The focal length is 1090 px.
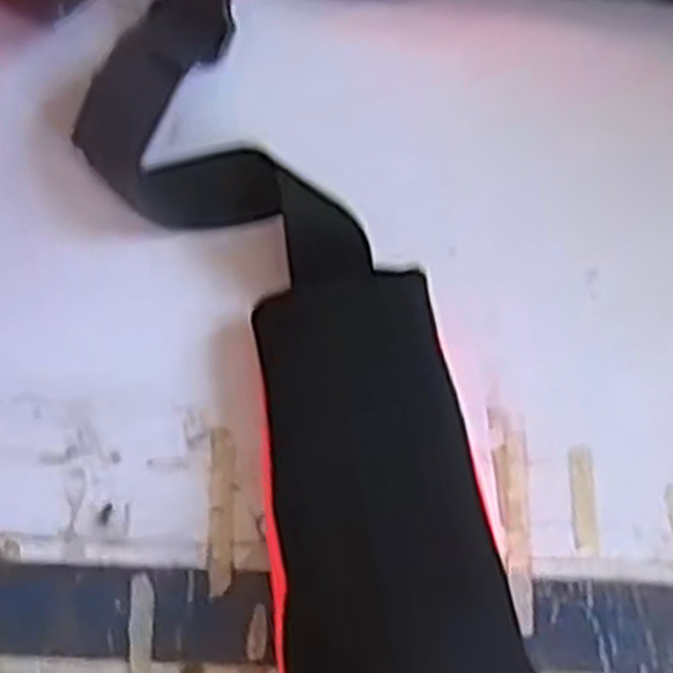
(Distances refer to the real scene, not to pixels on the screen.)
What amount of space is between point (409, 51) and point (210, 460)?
0.233 m

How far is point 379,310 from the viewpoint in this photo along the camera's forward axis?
47.0 cm

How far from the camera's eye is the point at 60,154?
0.513 metres

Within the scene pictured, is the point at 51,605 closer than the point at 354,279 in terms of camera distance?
Yes

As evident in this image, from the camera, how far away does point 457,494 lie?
1.461 feet

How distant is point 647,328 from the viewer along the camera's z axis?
0.501m

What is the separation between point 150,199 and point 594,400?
0.220 meters

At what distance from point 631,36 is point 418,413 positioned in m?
0.243

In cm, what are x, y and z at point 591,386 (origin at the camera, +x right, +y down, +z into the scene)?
(11.0, 2.3, 49.0)

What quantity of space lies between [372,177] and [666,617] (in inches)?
9.27

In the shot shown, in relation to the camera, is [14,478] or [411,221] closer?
[14,478]

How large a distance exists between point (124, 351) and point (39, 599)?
0.376 ft

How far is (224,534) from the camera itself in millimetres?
450

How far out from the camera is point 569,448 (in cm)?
47.9

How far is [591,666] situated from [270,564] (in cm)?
13.4

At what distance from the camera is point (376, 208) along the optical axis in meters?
0.517

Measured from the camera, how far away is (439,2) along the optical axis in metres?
0.570

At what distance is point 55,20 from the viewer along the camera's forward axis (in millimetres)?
527

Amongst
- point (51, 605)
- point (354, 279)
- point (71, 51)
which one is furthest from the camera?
point (71, 51)

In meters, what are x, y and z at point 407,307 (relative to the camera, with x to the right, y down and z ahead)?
(0.030, -0.012, 0.473)

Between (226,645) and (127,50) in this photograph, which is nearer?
(226,645)

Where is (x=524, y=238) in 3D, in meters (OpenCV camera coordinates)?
(0.085, -0.044, 0.517)

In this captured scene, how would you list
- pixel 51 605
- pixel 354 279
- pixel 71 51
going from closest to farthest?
pixel 51 605
pixel 354 279
pixel 71 51
